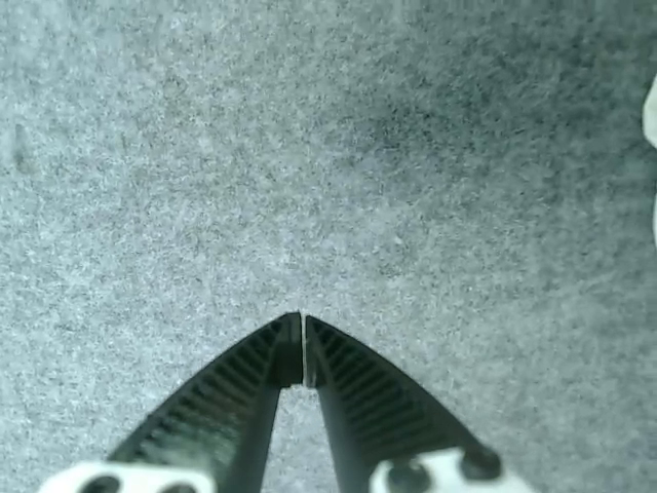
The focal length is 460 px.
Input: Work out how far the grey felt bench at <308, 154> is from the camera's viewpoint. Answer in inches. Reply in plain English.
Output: The grey felt bench at <308, 154> sits 7.3in from the camera.
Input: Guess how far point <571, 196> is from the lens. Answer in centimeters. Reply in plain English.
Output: In this image, the depth of point <571, 196> is roughly 17.7cm.
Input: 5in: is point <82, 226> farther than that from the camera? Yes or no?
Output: Yes
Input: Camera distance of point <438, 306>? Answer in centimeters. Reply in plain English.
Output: Measured from the camera, point <438, 306> is 19.5cm away.
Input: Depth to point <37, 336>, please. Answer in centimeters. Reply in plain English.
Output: From where the picture was taken, point <37, 336> is about 22.7cm away.
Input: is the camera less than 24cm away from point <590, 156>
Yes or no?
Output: Yes
